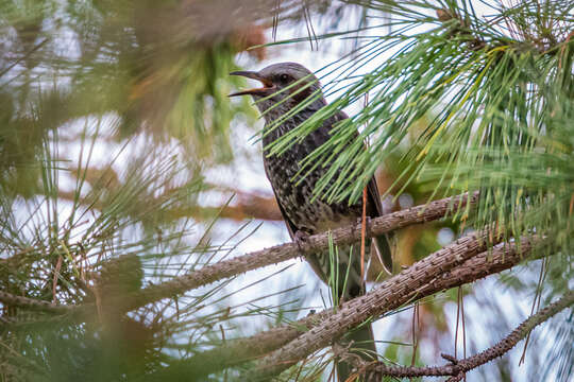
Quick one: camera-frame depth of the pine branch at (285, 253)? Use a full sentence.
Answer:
The pine branch at (285, 253) lies at roughly 67.3 centimeters from the camera.
